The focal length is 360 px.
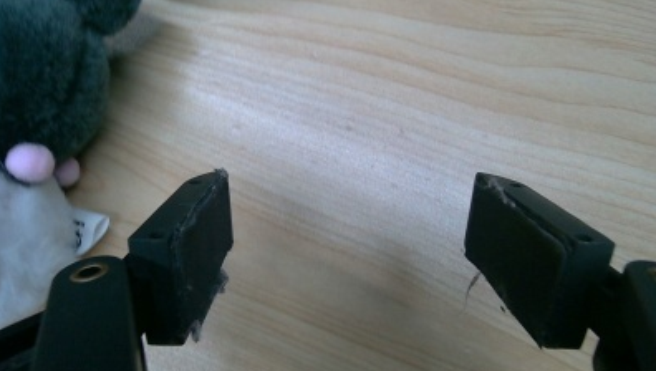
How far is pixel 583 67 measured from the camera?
6.07 inches

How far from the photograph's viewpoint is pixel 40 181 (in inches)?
3.70

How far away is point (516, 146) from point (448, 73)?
0.129ft

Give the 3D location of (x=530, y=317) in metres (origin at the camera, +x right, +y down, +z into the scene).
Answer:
(0.042, 0.027, 0.076)

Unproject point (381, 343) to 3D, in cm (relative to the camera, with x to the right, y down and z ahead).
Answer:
(1.7, 5.1, 11.7)

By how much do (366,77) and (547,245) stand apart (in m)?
0.10

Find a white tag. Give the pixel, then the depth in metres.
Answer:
[86,229], 0.110 metres

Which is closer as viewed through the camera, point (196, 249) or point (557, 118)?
point (196, 249)

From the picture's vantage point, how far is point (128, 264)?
6.7 cm

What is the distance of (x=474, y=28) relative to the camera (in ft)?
0.51

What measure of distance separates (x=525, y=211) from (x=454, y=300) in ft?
0.18

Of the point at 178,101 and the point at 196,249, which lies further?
the point at 178,101

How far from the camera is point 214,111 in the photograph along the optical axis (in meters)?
0.13

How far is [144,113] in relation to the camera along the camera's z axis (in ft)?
0.43

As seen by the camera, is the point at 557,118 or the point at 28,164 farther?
the point at 557,118

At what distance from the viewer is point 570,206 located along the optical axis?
0.14 meters

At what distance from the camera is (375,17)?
0.15 meters

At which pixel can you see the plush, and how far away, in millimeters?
(27, 125), 91 millimeters

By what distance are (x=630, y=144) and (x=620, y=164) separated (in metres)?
0.01
